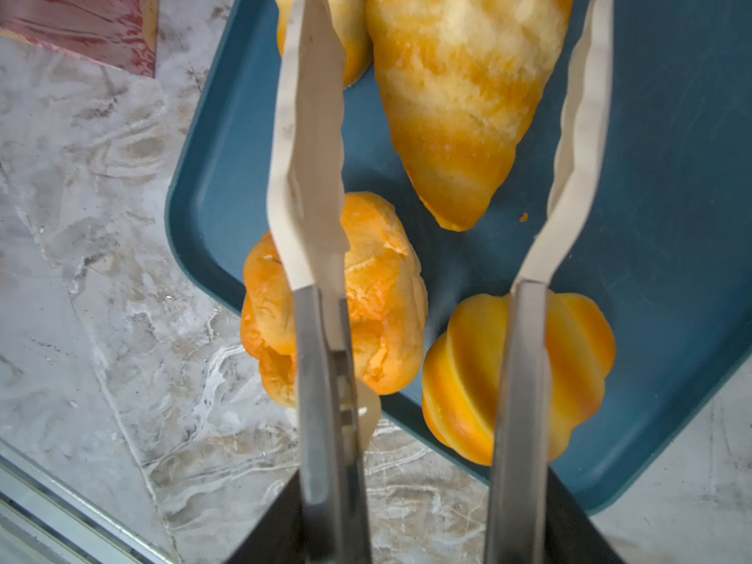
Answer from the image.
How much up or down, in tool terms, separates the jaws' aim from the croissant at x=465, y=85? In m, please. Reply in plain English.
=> Relative to where the jaws point in the wrist view, the croissant at x=465, y=85 is 0.088 metres up.
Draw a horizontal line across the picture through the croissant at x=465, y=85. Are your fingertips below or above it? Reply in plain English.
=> In the picture, the fingertips are below the croissant at x=465, y=85.
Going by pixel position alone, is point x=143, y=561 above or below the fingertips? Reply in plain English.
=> In the picture, point x=143, y=561 is below the fingertips.
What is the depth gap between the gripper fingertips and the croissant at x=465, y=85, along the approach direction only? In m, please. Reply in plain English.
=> Along the gripper's pointing direction, the croissant at x=465, y=85 lies ahead of the fingertips by 0.055 metres.
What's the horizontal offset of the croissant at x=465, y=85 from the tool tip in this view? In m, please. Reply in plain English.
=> For the fingers to line up with the croissant at x=465, y=85, the hand should shift 0.012 metres right.
